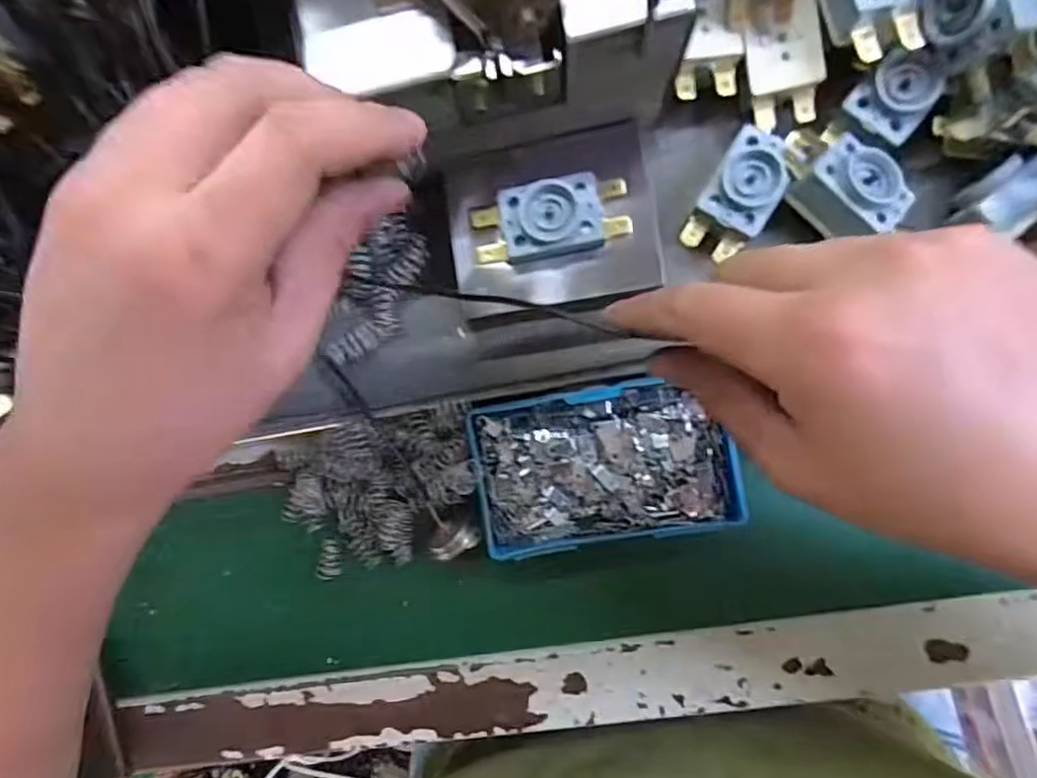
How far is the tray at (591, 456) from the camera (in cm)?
28.8
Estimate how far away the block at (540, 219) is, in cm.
24.6
